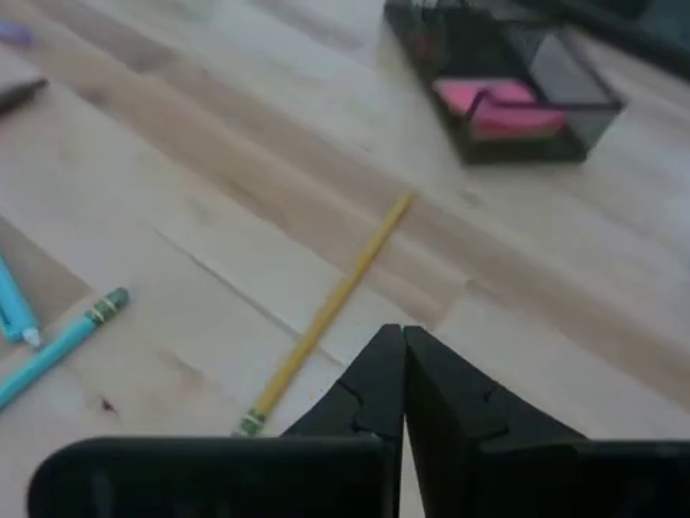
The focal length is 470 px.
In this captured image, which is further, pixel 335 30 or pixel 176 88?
pixel 335 30

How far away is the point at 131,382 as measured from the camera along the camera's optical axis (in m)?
0.207

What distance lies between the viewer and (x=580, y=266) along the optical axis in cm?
28.4

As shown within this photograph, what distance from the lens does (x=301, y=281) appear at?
24.9cm

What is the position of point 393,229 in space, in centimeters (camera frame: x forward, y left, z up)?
(28.0, -2.9, 1.8)

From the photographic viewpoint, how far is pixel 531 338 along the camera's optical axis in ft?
0.816

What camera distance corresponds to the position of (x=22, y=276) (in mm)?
228

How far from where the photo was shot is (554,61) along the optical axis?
0.361 metres

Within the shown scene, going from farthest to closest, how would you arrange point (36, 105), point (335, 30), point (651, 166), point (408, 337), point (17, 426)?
1. point (335, 30)
2. point (651, 166)
3. point (36, 105)
4. point (17, 426)
5. point (408, 337)

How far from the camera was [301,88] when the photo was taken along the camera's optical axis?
34.6 cm

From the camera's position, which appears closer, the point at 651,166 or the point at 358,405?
the point at 358,405

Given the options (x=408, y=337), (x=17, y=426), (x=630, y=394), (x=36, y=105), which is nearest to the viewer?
(x=408, y=337)

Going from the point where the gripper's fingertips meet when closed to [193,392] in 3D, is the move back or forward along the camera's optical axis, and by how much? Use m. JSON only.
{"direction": "forward", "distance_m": 0.099}

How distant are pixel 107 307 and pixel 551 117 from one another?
0.298m

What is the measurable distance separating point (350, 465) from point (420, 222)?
258 millimetres

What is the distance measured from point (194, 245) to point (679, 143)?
0.394 meters

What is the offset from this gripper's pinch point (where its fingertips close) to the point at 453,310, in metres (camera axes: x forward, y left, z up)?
(0.144, -0.046, -0.009)

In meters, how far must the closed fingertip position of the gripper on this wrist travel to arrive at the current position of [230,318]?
0.141

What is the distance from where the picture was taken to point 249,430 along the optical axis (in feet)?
0.661

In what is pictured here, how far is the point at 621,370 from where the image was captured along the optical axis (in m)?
0.245

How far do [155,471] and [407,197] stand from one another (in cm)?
27.2

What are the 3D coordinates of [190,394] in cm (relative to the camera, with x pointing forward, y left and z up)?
(20.7, 6.8, -6.0)

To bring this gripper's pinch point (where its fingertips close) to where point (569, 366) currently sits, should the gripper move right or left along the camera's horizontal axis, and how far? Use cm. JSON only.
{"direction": "right", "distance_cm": 10.6}

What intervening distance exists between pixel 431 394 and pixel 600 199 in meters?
0.306

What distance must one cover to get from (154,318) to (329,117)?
0.611 feet

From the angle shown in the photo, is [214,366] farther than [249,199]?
No

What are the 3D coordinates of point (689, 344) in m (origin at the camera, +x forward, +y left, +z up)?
(0.261, -0.199, -0.049)
